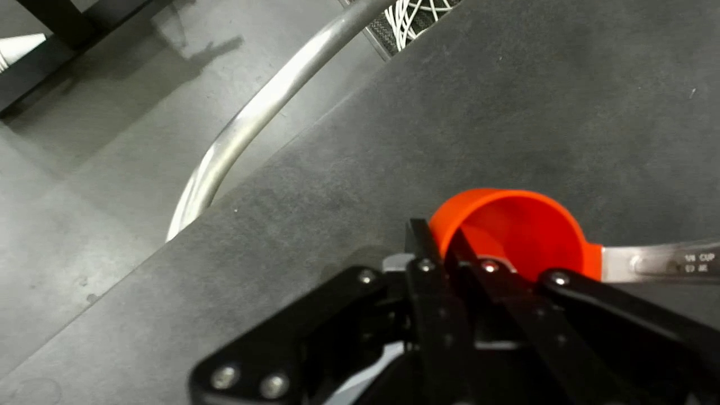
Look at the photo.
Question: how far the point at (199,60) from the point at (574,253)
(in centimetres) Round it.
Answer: approx. 106cm

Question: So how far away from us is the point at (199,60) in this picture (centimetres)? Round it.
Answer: approx. 103cm

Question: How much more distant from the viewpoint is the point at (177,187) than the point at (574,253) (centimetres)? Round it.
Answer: approx. 85cm

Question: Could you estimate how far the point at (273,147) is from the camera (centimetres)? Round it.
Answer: approx. 108cm

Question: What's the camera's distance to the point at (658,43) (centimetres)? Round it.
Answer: approx. 35cm

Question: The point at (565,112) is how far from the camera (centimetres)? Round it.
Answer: approx. 32cm

